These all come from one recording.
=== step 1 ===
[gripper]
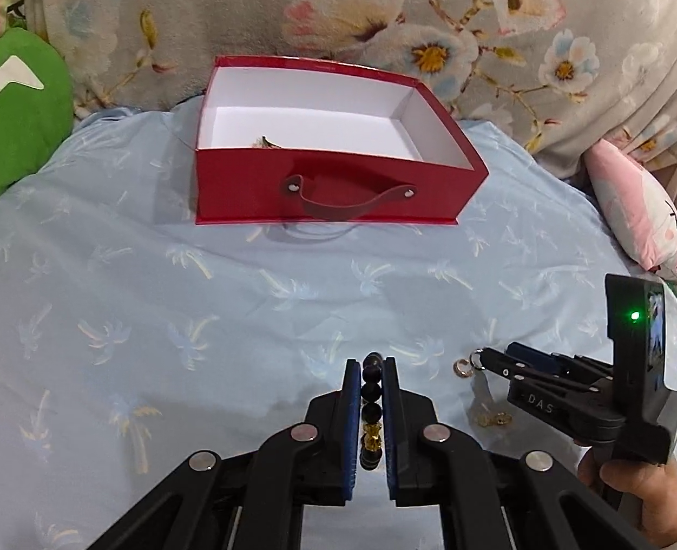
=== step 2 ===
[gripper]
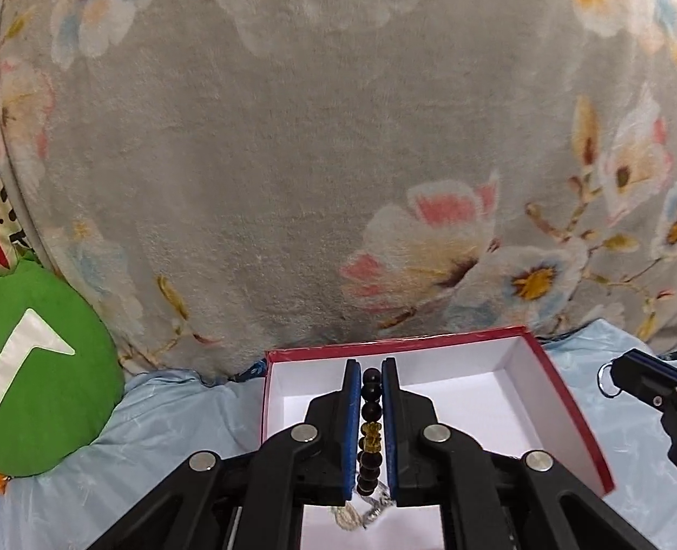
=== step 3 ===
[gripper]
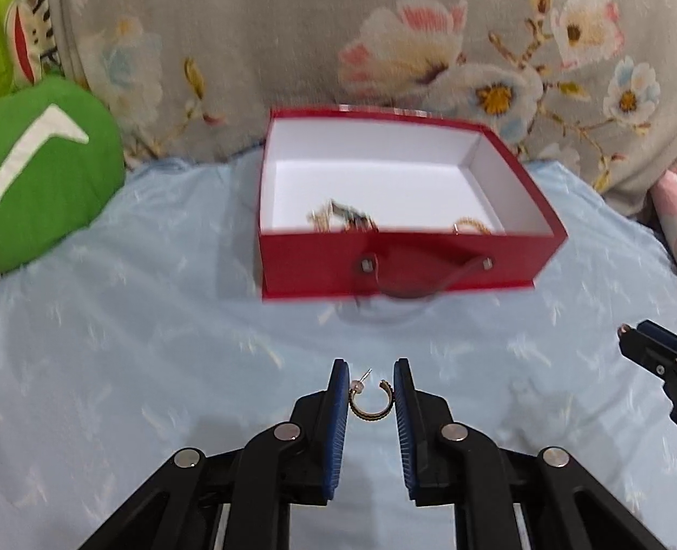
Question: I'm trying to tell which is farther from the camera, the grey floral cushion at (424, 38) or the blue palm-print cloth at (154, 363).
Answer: the grey floral cushion

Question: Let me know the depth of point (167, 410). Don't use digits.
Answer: twenty-three centimetres

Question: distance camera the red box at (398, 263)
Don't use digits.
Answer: thirty-one centimetres

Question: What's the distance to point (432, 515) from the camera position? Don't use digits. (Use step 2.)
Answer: twenty-seven centimetres

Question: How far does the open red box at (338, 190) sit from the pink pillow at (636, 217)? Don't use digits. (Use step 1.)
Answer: sixty-five centimetres

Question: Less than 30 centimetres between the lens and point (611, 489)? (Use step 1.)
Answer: yep

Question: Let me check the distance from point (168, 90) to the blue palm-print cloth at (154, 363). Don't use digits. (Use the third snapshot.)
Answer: forty centimetres

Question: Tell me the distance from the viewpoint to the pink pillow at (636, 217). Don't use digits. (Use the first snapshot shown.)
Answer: forty-nine centimetres

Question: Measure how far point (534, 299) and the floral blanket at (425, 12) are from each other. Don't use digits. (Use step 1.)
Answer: forty-seven centimetres

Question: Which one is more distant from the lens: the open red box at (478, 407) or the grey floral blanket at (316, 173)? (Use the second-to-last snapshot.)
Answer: the open red box

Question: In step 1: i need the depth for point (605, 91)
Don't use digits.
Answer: forty-eight centimetres

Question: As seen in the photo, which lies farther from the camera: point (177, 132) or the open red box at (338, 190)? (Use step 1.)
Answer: point (177, 132)

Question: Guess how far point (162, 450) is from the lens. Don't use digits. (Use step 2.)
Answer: thirty-four centimetres

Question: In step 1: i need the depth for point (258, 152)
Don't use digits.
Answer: twenty-seven centimetres

